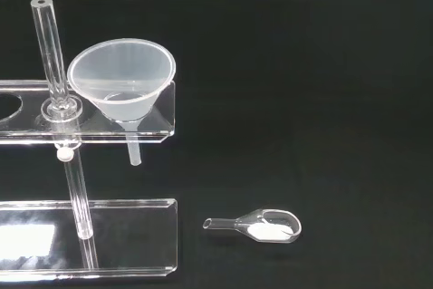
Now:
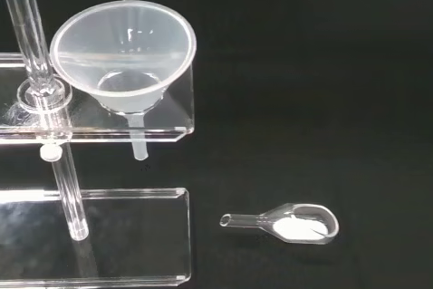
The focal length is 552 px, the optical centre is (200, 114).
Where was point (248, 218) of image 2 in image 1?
[226, 222]
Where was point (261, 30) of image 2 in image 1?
[244, 73]
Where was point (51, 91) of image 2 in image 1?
[66, 106]
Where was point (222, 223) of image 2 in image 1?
[204, 226]
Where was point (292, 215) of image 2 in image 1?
[262, 219]
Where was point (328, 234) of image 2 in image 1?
[293, 234]
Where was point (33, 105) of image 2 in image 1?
[52, 116]
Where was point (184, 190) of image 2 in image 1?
[174, 201]
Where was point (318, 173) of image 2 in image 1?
[288, 188]
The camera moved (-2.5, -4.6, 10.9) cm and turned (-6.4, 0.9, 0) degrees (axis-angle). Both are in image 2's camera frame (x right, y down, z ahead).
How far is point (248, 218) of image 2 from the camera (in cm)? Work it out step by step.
Same point in image 1: (226, 222)
Lens distortion: small
Without the rotation = (226, 222) rotated by (6.4, -0.9, 0) degrees = (217, 159)
Disparity in y = 159 - 218 = -59 px
Pixels from centre = 159 - 114 = 45 px
Depth = (focal length * move down - pixels from centre * move ahead) / disparity = (552 * (-4.6) - 45 * 10.9) / (-59) = (-2539.2 - 490.5) / (-59) = -3029.7 / (-59) = 51.4 cm
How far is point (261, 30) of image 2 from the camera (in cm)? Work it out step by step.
Same point in image 1: (244, 73)
Lens distortion: small
Without the rotation = (244, 73) rotated by (6.4, -0.9, 0) degrees = (236, 10)
Disparity in x = 236 - 261 = -25 px
Pixels from centre = 236 - 200 = 36 px
Depth = (focal length * move right - pixels from centre * move ahead) / disparity = (552 * (-2.5) - 36 * 10.9) / (-25) = (-1380 - 392.4) / (-25) = -1772.4 / (-25) = 70.9 cm
